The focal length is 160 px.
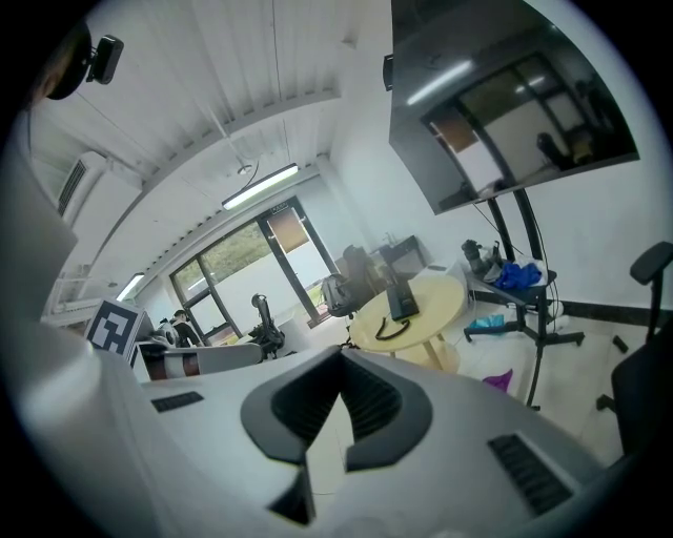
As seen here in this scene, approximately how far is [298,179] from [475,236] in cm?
272.5

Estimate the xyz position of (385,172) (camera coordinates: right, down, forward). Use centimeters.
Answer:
(49.5, -98.9, 150.2)

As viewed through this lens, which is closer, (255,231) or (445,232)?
(445,232)

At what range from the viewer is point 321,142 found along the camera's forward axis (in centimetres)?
210.0

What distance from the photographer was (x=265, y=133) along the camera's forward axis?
147.9 cm

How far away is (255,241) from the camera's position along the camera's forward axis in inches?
110.72

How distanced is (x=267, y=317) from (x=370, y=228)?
6.625 ft

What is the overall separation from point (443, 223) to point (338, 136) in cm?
179.9

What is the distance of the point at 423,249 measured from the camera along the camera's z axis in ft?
5.312

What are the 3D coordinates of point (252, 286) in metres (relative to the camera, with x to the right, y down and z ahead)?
(-1.648, 0.390, 2.819)

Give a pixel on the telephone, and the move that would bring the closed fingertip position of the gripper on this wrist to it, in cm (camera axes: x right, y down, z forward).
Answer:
(401, 299), offset (27.4, 9.2, 53.7)

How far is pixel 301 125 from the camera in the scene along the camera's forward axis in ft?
5.301

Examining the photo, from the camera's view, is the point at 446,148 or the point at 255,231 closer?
the point at 446,148

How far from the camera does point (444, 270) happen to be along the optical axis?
1187 mm

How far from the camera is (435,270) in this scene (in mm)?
1285

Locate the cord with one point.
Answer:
(395,334)

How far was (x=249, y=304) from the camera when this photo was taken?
2811 mm

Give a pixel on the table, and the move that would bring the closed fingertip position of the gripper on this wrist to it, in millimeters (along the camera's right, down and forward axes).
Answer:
(432, 299), offset (399, 89, 491)

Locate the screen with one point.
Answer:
[505, 96]

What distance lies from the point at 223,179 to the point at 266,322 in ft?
6.687
